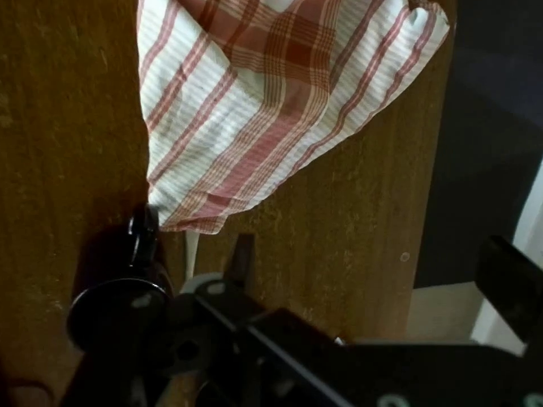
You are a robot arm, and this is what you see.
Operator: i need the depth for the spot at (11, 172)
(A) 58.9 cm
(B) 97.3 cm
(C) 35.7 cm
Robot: (C)
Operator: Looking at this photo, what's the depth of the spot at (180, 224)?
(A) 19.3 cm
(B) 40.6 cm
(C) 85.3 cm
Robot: (B)
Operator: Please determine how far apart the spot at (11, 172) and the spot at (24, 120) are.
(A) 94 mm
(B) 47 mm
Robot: (B)
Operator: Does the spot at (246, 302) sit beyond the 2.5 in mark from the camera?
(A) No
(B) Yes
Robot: (B)
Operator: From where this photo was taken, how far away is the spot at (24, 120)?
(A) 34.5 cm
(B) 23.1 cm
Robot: (A)
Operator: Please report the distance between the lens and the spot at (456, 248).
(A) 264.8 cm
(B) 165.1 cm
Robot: (B)
